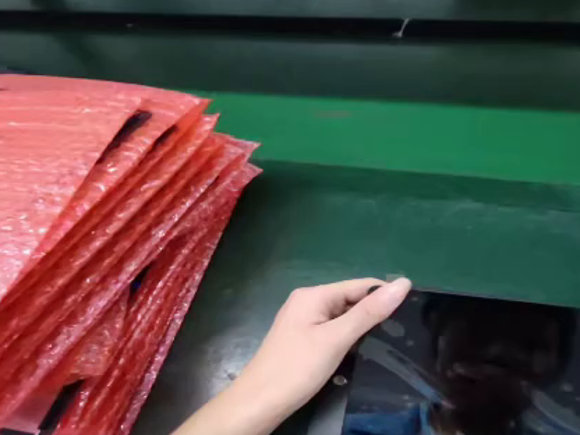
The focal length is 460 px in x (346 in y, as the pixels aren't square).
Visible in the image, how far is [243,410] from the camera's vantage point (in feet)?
0.707

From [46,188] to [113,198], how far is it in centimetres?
3.3

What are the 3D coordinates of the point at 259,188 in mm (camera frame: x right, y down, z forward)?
(-24, -31, 421)

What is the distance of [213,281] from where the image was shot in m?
0.369

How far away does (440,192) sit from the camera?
38.7 centimetres

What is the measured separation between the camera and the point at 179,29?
804 mm

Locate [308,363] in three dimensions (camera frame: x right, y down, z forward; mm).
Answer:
(9, 96, 219)

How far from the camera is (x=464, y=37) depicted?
0.692 metres

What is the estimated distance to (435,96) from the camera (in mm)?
734

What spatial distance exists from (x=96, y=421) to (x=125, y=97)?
0.269 m

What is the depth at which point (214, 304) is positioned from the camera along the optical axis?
35.1cm

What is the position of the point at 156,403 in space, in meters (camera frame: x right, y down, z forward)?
(-0.092, 0.169, 0.309)

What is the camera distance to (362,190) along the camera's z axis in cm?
40.4

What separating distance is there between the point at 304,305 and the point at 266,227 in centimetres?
16.2

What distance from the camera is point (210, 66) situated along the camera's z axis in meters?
0.866

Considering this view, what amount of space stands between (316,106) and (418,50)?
0.999 feet
